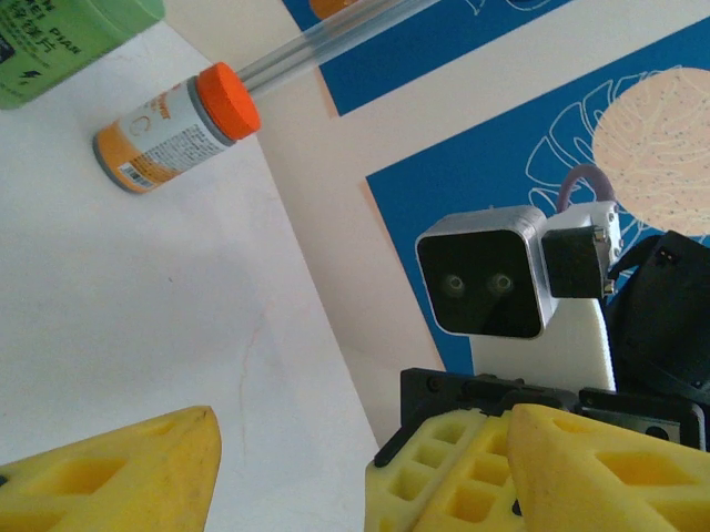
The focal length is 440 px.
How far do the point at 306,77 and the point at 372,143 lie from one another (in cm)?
16.2

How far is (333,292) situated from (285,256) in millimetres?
137

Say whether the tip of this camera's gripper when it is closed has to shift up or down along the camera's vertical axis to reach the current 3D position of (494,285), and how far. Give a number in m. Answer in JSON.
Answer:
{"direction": "up", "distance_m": 0.028}

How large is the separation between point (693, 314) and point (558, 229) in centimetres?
8.5

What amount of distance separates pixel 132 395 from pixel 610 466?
25.4 centimetres

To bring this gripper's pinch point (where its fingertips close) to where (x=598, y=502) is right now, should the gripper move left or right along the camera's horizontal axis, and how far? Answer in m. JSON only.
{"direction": "right", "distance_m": 0.032}

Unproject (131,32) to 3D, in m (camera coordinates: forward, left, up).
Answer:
(0.227, 0.118, 0.123)

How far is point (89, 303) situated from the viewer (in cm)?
25.1

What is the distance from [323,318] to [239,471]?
325 millimetres

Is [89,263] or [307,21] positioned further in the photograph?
[307,21]

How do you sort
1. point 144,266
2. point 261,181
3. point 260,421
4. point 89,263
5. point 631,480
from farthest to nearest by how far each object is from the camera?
point 261,181
point 260,421
point 144,266
point 89,263
point 631,480

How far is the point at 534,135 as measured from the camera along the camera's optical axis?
0.658m

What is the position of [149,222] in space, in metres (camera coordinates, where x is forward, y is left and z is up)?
(0.334, 0.159, 0.033)

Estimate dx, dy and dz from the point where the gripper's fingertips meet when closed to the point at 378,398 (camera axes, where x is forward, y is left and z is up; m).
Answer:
(0.586, -0.034, -0.173)

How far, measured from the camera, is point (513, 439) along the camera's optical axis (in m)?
0.091

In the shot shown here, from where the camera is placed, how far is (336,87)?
0.713 meters

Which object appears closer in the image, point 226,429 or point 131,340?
point 131,340

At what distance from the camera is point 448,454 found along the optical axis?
130mm

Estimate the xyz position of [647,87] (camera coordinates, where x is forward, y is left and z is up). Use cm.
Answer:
(63.1, -42.6, 26.1)

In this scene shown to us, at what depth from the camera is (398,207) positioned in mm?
687

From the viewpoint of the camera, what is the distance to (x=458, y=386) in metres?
0.169

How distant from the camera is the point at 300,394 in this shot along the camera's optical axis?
461 mm

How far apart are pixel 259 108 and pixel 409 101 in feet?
0.835

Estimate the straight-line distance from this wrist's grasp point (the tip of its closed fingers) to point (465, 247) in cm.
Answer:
8.0

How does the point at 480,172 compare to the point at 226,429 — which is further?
the point at 480,172

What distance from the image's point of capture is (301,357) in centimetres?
50.3

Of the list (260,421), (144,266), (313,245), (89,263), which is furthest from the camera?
(313,245)
